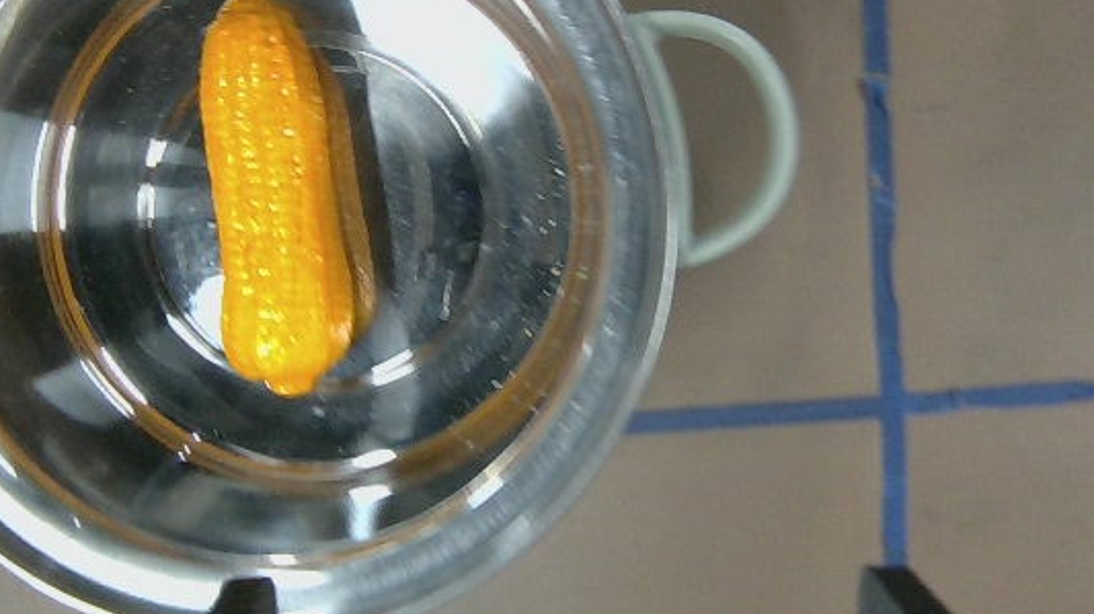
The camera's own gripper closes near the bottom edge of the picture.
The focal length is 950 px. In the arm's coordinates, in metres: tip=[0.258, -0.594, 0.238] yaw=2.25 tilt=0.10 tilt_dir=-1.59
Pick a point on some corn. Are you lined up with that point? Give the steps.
Corn: at (296, 257)
Where the gripper would land: (564, 442)
Offset right in the image ≈ -0.087 m
Offset up in the image ≈ 0.053 m
Image right, in the arm's axes = (cos(yaw), sin(yaw)) = (cos(2.25), sin(2.25)) = (-0.628, 0.778)
Image up, in the arm's axes = (-sin(yaw), cos(yaw)) = (-0.778, -0.628)
Move = offset right × image right + offset up × image up = -0.087 × (-0.628, 0.778) + 0.053 × (-0.778, -0.628) = (0.013, -0.101) m
Goal = tip + move = (0.258, -0.594) + (0.013, -0.101) = (0.271, -0.695) m
Distance to move = √(0.013² + (-0.101)²) = 0.102 m
Lined up (within 0.02 m)? 0.102 ≥ 0.02, so no
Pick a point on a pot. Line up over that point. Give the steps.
Pot: at (27, 270)
Where the gripper would land: (564, 442)
Offset right in the image ≈ -0.176 m
Offset up in the image ≈ 0.050 m
Image right, in the arm's axes = (cos(yaw), sin(yaw)) = (cos(2.25), sin(2.25)) = (-0.628, 0.778)
Image up, in the arm's axes = (-sin(yaw), cos(yaw)) = (-0.778, -0.628)
Move = offset right × image right + offset up × image up = -0.176 × (-0.628, 0.778) + 0.050 × (-0.778, -0.628) = (0.072, -0.168) m
Goal = tip + move = (0.258, -0.594) + (0.072, -0.168) = (0.330, -0.762) m
Distance to move = √(0.072² + (-0.168)²) = 0.183 m
Lined up already (within 0.02 m)? 0.183 ≥ 0.02, so no
